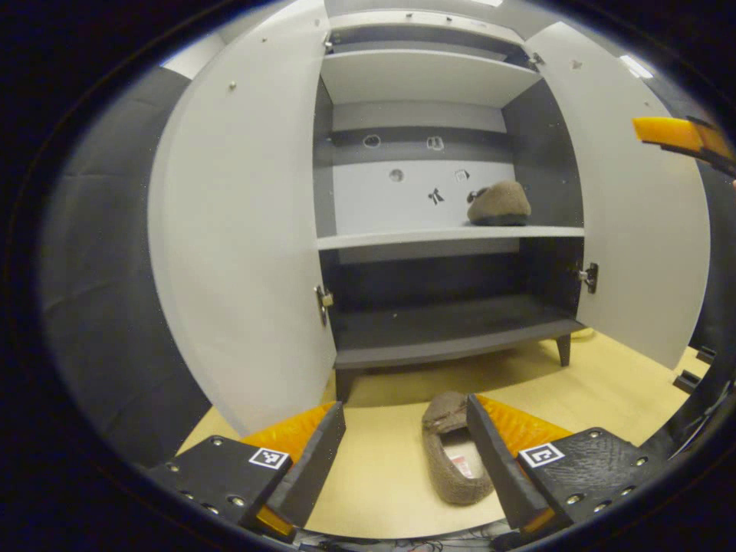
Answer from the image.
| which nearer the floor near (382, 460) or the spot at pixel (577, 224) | floor near (382, 460) |
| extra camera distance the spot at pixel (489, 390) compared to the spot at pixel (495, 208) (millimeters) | 57 |
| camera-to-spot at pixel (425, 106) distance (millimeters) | 490 |
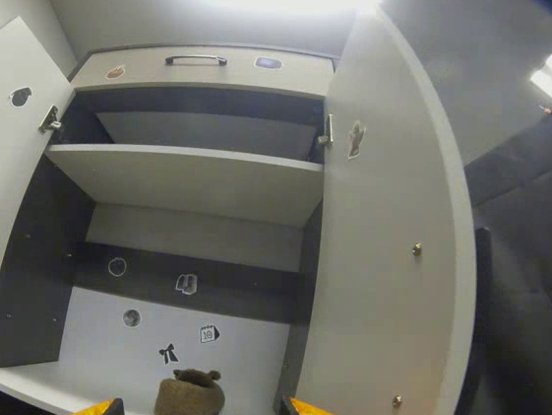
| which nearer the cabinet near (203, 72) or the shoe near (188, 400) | shoe |
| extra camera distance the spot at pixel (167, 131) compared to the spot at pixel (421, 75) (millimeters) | 437 |
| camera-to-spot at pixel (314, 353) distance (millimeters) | 321 |
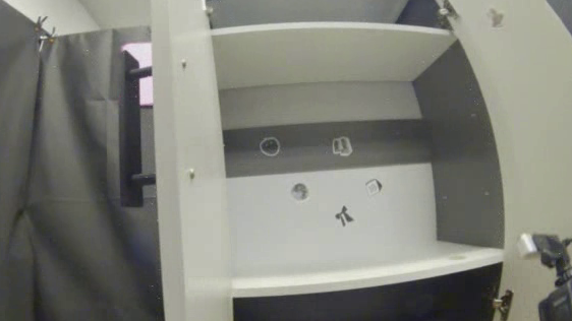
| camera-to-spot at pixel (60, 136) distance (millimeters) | 781 |
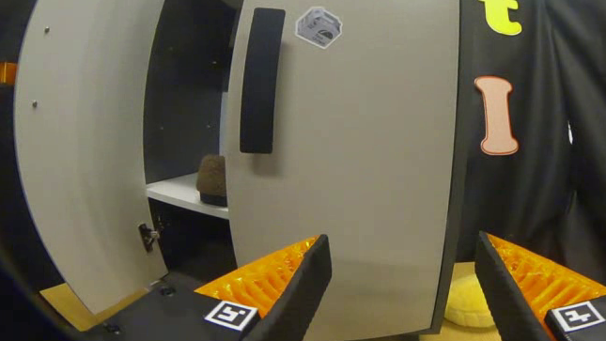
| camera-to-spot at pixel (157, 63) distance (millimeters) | 476 |
